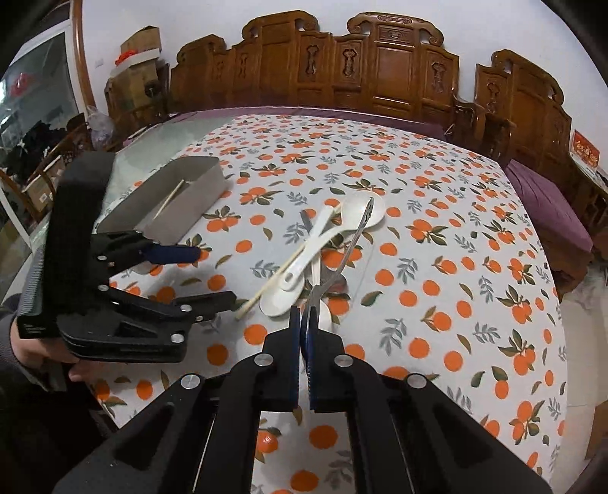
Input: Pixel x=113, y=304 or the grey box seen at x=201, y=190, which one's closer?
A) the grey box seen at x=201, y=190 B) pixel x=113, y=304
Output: B) pixel x=113, y=304
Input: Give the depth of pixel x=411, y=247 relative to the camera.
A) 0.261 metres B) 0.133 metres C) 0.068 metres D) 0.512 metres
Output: A) 0.261 metres
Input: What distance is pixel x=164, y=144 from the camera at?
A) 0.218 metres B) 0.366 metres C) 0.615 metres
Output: C) 0.615 metres
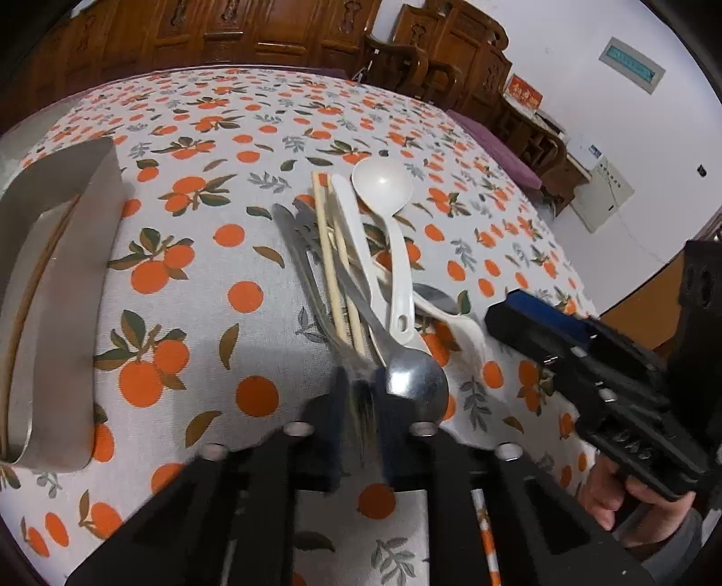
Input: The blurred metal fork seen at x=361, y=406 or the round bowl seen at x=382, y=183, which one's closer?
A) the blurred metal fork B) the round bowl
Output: A) the blurred metal fork
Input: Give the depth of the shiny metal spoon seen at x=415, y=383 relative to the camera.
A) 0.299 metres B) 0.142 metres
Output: B) 0.142 metres
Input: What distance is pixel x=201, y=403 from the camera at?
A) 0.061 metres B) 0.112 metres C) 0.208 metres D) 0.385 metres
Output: B) 0.112 metres
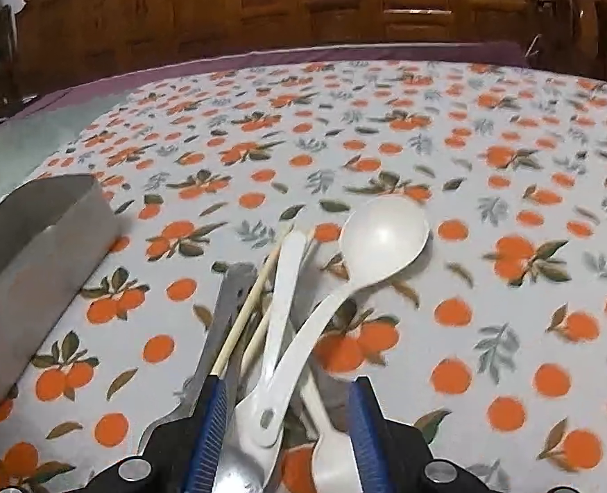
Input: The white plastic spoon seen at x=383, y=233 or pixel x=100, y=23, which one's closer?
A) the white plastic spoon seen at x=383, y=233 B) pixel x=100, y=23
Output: A) the white plastic spoon seen at x=383, y=233
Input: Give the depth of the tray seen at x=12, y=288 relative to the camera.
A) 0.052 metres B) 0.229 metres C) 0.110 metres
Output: B) 0.229 metres
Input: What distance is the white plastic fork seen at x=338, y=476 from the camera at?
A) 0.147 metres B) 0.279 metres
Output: A) 0.147 metres
